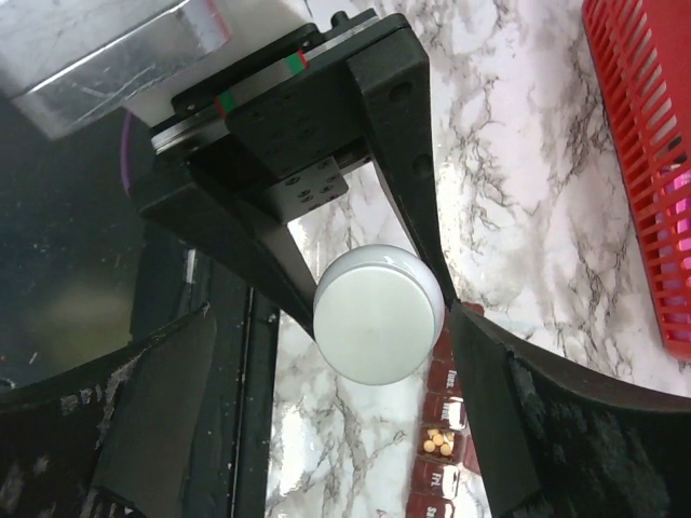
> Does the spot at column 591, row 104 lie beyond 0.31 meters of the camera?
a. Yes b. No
a
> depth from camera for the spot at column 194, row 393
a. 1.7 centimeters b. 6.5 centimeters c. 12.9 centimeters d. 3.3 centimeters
c
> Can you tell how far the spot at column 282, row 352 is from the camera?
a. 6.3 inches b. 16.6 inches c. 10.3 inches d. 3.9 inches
b
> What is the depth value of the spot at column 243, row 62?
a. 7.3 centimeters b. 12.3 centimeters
b
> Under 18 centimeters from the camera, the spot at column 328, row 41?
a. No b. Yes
b
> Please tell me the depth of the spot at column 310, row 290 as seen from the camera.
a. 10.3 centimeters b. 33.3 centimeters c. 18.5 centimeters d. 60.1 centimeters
c
